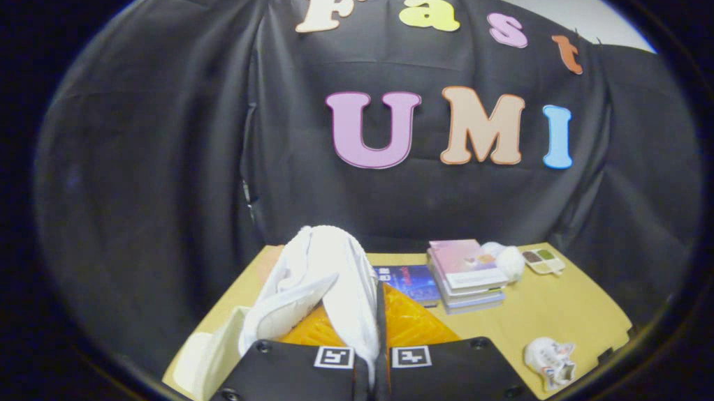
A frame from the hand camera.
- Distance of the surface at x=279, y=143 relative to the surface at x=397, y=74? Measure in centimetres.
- I get 51.6 centimetres.
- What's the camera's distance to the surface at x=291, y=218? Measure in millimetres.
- I'd say 888 millimetres.
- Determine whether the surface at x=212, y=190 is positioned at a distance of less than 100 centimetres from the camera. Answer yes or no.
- Yes.
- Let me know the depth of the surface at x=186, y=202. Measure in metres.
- It's 0.613 metres away.
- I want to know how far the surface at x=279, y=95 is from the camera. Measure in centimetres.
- The surface at x=279, y=95 sits about 74.4 centimetres away.
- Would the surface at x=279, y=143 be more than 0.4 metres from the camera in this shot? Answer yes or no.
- Yes.
